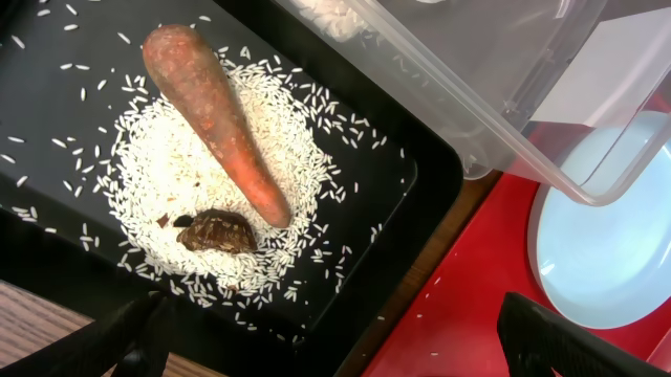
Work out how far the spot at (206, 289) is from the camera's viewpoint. 0.222 metres.
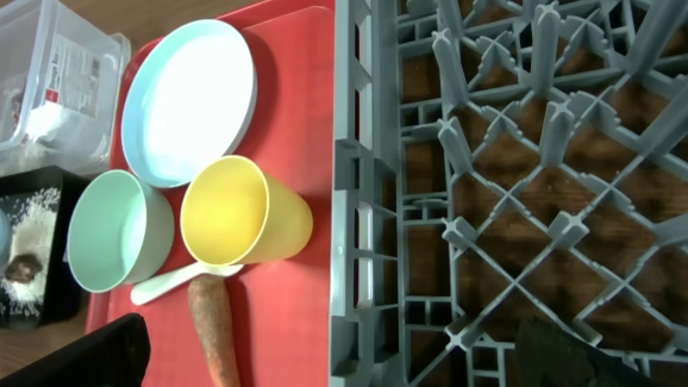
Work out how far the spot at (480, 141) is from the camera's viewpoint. 0.278 metres.
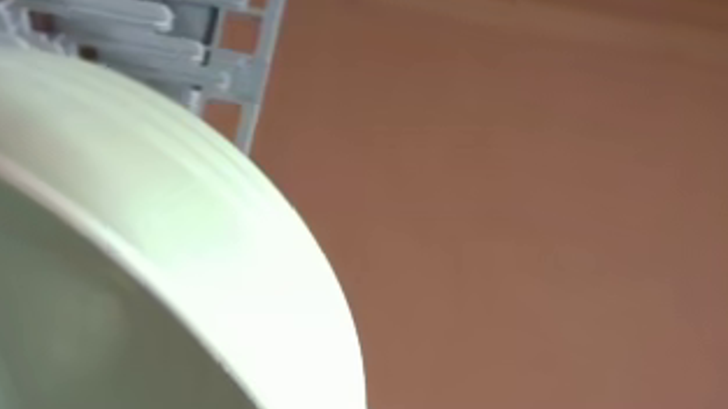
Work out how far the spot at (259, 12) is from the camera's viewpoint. 0.523 metres.
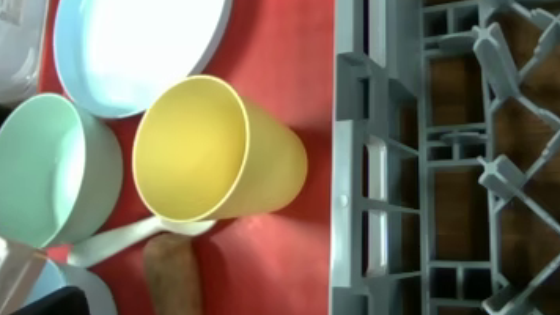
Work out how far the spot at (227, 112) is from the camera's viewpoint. 0.293 metres.
